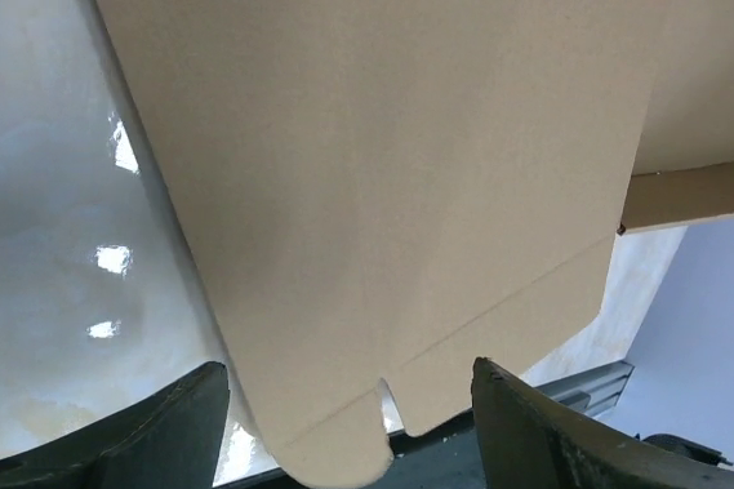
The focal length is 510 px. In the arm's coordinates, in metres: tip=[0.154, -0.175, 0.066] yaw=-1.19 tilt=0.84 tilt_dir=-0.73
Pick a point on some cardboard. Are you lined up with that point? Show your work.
Cardboard: pixel (396, 172)
Where the gripper would land if lowered vertically: (246, 309)
Gap right in the picture ≈ 0.071 m
Gap up in the picture ≈ 0.036 m
Picture right, in the arm's axes = (cos(yaw), sin(yaw)) = (cos(-1.19), sin(-1.19)) = (0.372, -0.928)
Picture up, in the arm's axes = (-sin(yaw), cos(yaw)) = (0.928, 0.372)
Move = gap right * picture right + gap up * picture up = 0.071 * (0.372, -0.928) + 0.036 * (0.928, 0.372) = (0.060, -0.052) m
New position = tip + move = (0.154, -0.175) + (0.060, -0.052) = (0.214, -0.227) m
Length of the move = sqrt(0.060^2 + (-0.052)^2) = 0.079 m
Lined up (within 0.02 m)? 0.079 >= 0.02, so no
